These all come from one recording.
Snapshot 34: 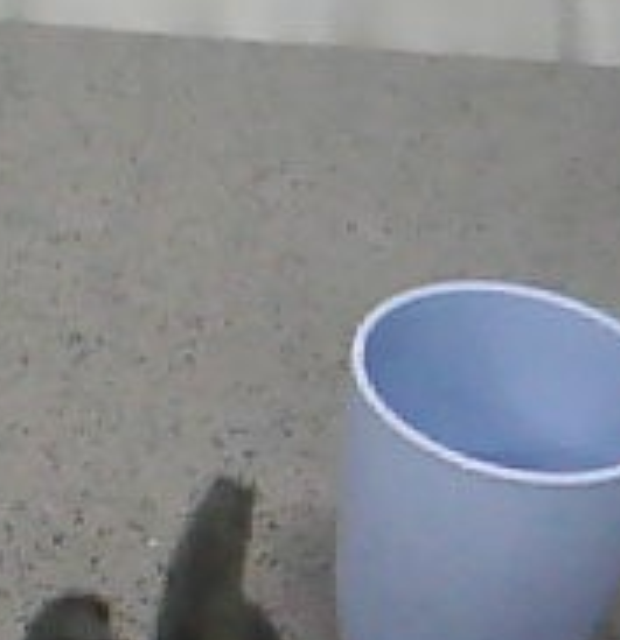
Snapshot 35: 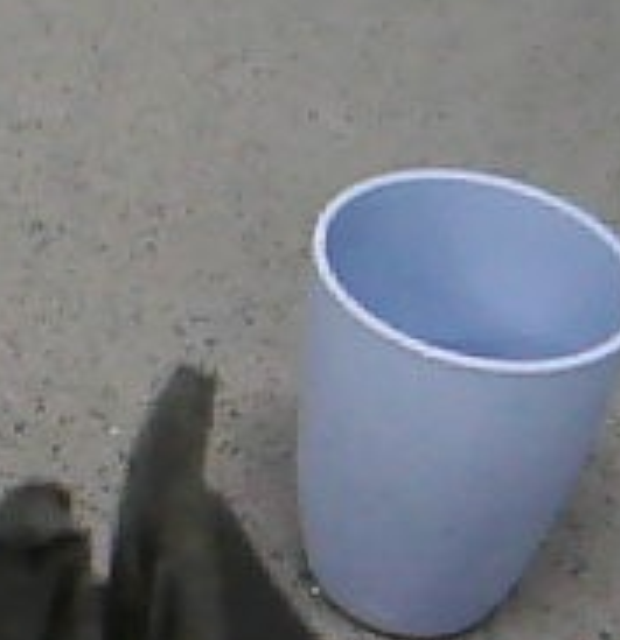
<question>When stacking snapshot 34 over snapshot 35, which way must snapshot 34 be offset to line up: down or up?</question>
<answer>Up</answer>
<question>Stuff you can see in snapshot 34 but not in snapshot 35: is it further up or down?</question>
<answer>Up</answer>
